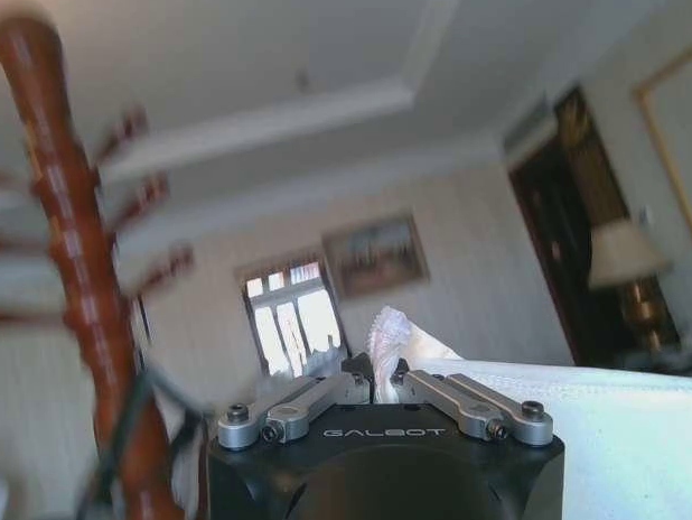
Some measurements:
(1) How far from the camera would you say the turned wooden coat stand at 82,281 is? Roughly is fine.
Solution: Approx. 0.6 m
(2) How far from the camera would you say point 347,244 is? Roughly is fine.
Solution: Approx. 3.8 m
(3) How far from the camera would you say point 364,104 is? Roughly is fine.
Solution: Approx. 2.9 m
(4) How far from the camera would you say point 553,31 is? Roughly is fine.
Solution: Approx. 2.6 m
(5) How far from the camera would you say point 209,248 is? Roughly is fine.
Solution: Approx. 3.7 m
